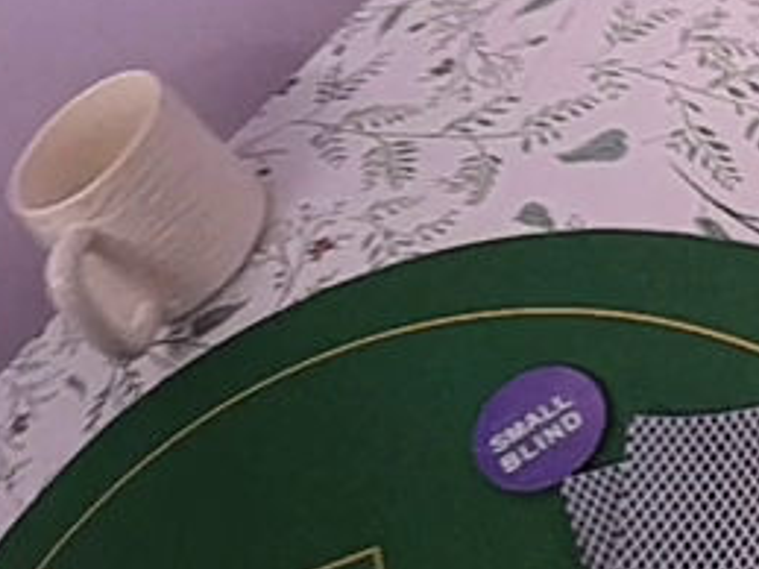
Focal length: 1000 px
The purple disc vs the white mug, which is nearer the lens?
Between the white mug and the purple disc, the nearer to the camera turns out to be the purple disc.
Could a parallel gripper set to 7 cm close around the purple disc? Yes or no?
Yes
